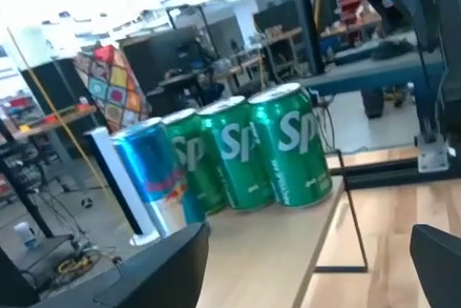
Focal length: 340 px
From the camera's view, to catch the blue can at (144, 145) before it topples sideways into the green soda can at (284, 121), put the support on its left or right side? right
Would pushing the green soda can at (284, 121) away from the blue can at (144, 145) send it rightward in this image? yes
